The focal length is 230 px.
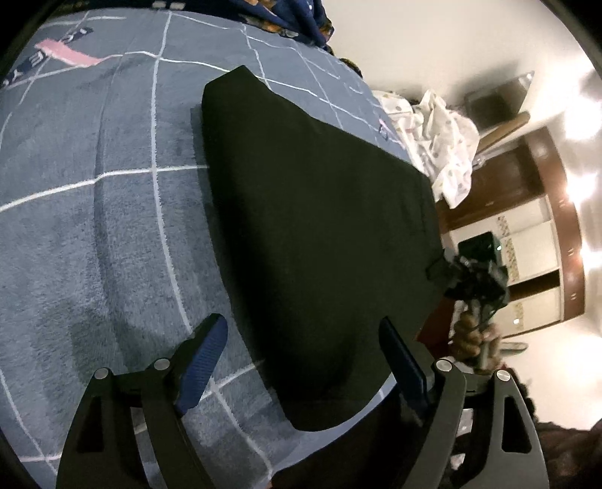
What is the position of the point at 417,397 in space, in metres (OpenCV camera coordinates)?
(0.041, 0.051, 0.064)

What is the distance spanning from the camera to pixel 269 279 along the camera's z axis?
11.6 cm

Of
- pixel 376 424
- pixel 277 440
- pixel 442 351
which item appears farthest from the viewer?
pixel 442 351

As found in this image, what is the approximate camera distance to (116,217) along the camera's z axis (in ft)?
0.289

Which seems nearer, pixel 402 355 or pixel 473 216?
pixel 402 355

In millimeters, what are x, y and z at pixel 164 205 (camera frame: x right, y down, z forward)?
(-75, -27, 109)

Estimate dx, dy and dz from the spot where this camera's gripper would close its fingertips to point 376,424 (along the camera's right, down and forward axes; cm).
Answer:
(7.2, 12.8, 4.0)

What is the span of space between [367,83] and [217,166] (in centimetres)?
95.1

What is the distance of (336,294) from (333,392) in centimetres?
6.0

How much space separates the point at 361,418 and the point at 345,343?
9.9 centimetres

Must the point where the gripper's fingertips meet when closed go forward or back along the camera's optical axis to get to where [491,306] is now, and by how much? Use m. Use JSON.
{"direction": "forward", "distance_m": 0.141}

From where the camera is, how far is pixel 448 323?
1128mm

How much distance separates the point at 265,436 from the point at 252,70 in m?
0.328

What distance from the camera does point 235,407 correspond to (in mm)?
102

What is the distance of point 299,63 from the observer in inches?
11.05

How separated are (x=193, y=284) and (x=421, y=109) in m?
1.182

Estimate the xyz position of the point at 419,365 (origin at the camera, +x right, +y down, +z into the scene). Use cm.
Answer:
(4.4, 4.2, 7.2)

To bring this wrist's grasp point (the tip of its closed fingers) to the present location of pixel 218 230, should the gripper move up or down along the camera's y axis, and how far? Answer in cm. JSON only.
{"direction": "up", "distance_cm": 4.9}

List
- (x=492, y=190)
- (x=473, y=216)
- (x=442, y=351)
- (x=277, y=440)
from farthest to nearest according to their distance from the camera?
(x=473, y=216) > (x=492, y=190) > (x=442, y=351) > (x=277, y=440)

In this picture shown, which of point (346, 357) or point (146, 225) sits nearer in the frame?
point (146, 225)

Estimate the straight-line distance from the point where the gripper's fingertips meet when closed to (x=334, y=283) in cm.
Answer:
2.9

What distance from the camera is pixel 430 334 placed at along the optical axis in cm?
114.0

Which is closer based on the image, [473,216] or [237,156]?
[237,156]

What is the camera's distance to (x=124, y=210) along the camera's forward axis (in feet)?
0.302

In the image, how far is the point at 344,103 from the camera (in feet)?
1.112

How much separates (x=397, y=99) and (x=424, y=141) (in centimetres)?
23.2

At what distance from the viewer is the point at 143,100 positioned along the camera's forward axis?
10.7 cm
